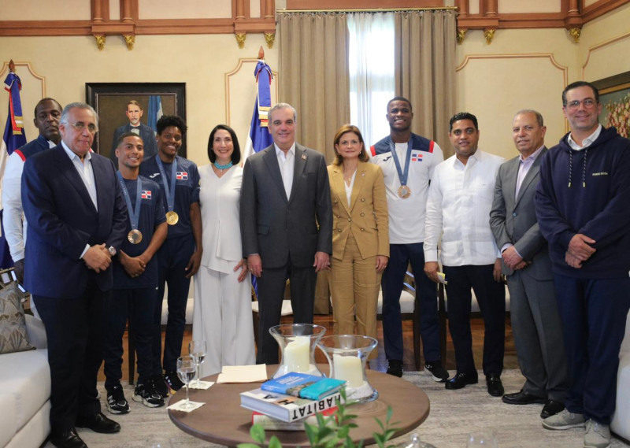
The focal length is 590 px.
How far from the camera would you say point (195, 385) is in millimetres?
2254

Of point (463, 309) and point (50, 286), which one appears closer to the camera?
point (50, 286)

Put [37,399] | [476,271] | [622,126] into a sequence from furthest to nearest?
[622,126], [476,271], [37,399]

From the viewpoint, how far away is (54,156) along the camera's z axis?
2770mm

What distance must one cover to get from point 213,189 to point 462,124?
1.58 metres

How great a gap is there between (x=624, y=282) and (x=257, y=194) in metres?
2.00

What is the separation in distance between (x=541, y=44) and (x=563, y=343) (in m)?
3.86

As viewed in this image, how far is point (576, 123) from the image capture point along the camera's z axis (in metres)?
2.90

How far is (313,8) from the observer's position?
234 inches

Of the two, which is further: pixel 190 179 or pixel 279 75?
pixel 279 75

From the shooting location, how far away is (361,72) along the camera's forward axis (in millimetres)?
6051

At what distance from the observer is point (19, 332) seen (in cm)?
308

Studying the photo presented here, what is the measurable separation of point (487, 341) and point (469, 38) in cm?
358

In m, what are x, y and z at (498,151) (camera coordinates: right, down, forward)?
(1.89, -0.74, 6.09)

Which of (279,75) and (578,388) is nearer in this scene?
(578,388)

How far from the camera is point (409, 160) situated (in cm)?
392

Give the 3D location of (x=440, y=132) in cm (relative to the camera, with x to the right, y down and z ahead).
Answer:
(126, -92, 595)

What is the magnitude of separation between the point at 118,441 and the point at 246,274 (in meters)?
1.21

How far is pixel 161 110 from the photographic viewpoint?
19.4 ft

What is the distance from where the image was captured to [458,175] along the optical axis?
3650 mm

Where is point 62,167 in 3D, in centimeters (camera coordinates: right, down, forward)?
(-118, -26, 276)

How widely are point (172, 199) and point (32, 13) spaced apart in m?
3.60

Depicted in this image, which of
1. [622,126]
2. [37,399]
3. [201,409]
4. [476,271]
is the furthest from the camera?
[622,126]
